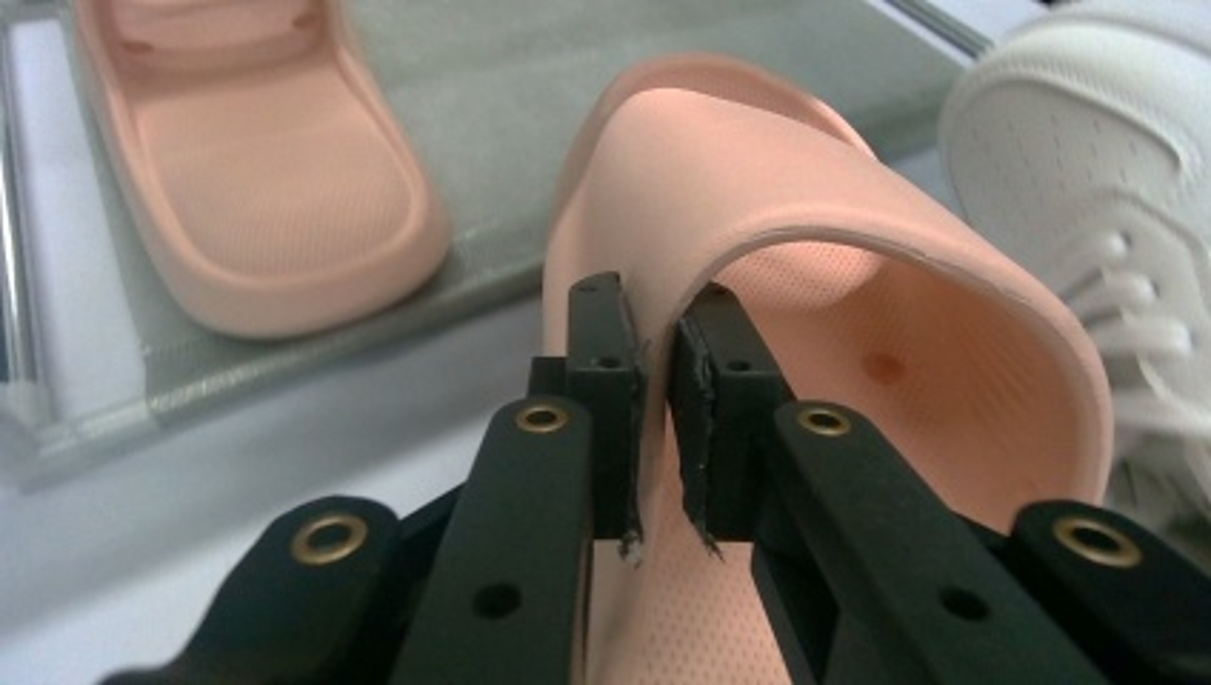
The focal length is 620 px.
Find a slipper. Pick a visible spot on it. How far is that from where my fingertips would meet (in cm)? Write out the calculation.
Where the fingertips would meet: at (633, 316), depth ≈ 10.8 cm
Slipper: at (284, 204), depth ≈ 18.7 cm
Ahead = object depth - fingertip depth = 18.7 - 10.8 = 7.9 cm
Right of the fingertips ≈ -10.2 cm
Down from the fingertips ≈ -3.8 cm
Total distance = √(ahead² + right² + down²) = √(7.9² + (-10.2)² + (-3.8)²) = 13.4 cm
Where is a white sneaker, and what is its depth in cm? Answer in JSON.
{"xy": [1078, 107], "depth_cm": 17.7}
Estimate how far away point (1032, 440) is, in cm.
11.9
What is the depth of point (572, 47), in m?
0.321
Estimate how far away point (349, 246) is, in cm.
18.4
